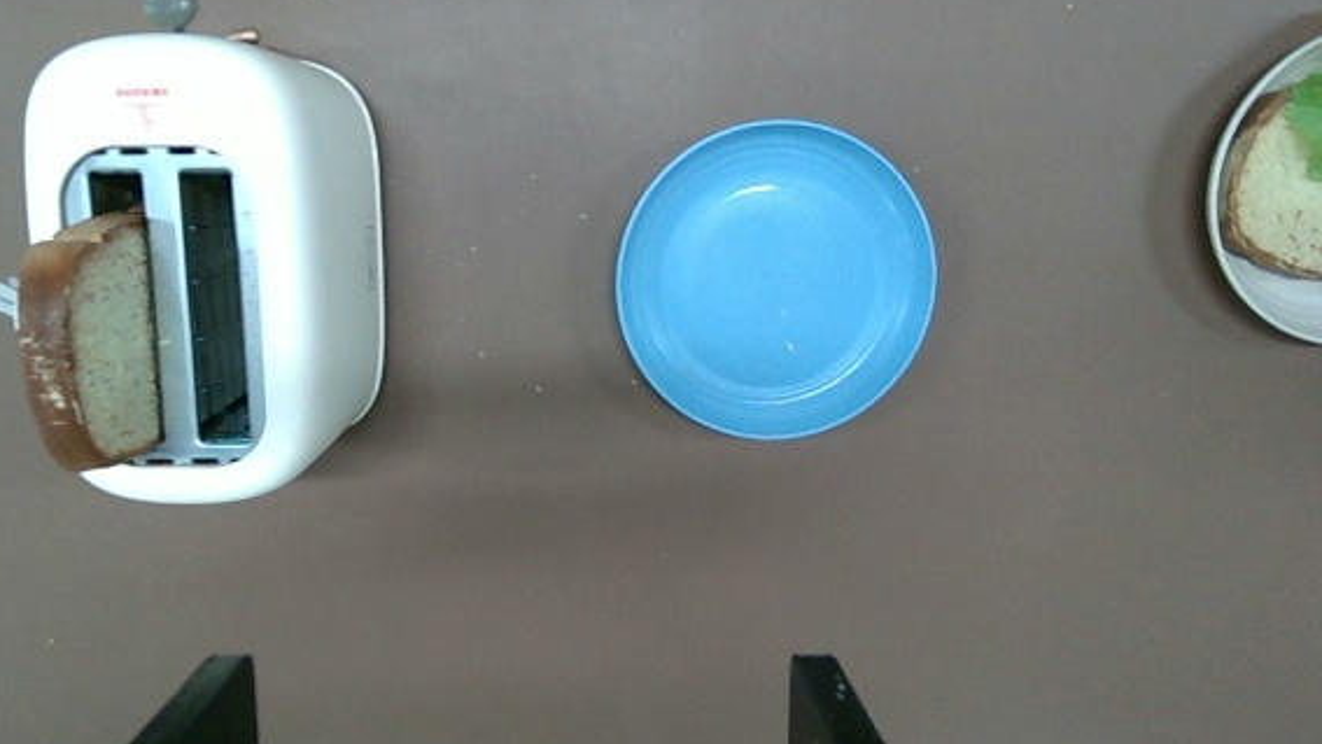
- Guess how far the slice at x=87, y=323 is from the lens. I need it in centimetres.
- It's roughly 36.7 cm from the lens.
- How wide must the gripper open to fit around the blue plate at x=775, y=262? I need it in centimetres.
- About 19.8 cm, judging by the image.
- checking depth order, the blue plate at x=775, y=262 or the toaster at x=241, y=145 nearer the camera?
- That would be the toaster.
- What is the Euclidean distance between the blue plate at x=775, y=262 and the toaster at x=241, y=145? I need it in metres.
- 0.324 m or so.
